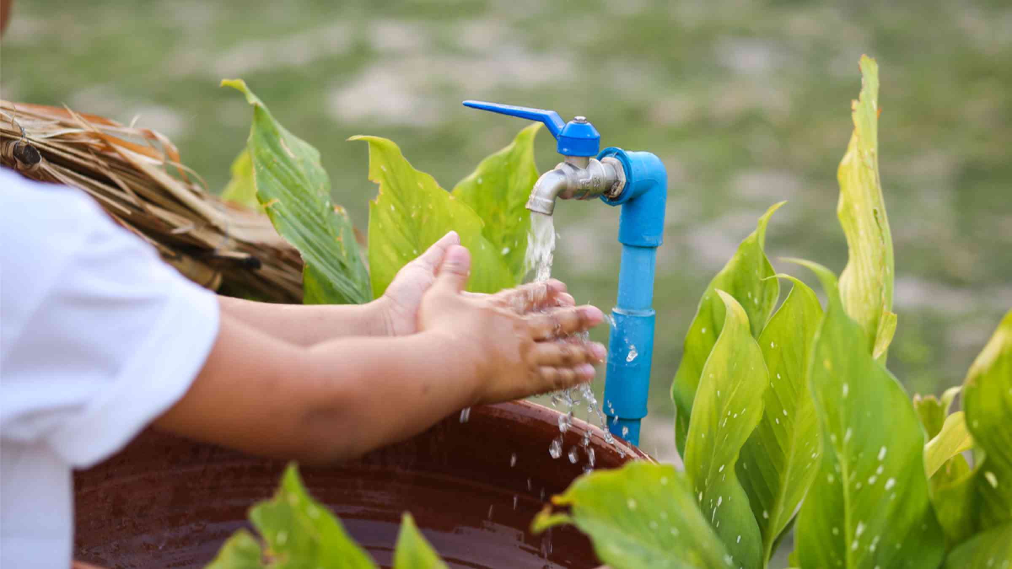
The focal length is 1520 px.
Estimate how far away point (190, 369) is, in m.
0.723
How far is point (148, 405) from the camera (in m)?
0.714
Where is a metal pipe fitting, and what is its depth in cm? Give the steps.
Location: (577, 182)
Edge pixels: (527, 200), (623, 169)
Span in the image = √((623 - 527)² + (200 - 169)²) = 101 px
True span ≈ 6.2 cm
Distance = focal length × true span / span in the image = 1520 × 6.2 / 101 = 93.3 cm
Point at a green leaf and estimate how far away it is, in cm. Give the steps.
Location: (866, 223)
Edge pixels: (863, 56), (878, 359)
Span in the image = √((878 - 863)² + (359 - 56)²) = 303 px
True span ≈ 19.0 cm
Distance = focal length × true span / span in the image = 1520 × 19.0 / 303 = 95.3 cm
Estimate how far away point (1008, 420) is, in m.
0.796
